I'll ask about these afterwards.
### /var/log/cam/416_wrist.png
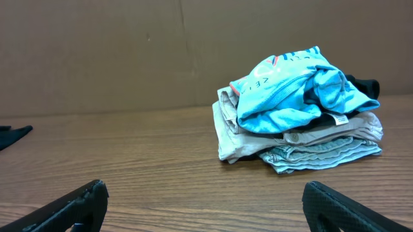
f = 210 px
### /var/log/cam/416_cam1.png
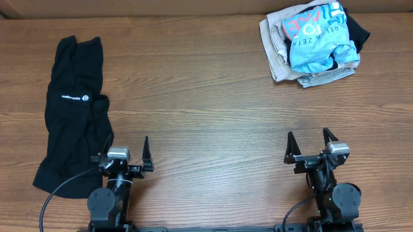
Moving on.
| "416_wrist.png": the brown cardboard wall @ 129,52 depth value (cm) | 58.0 |
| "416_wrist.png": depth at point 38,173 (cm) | 43.8 |
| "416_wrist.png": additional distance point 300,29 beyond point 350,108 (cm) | 19.5 |
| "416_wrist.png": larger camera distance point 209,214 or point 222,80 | point 222,80 |
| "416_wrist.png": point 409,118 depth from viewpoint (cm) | 44.8 |
